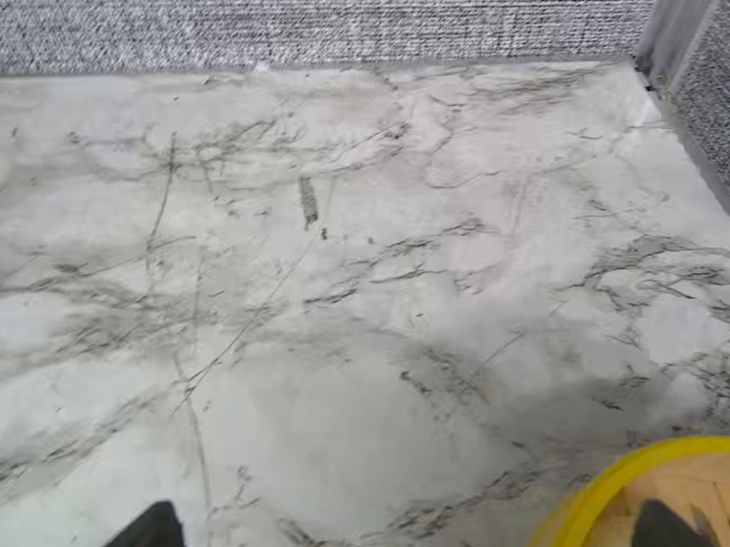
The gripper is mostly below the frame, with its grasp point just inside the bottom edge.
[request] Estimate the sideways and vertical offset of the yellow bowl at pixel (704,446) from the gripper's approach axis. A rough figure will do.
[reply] 11 centimeters right, then 5 centimeters down
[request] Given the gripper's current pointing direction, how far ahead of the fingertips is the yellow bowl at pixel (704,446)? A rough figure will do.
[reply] Approximately 6 centimeters
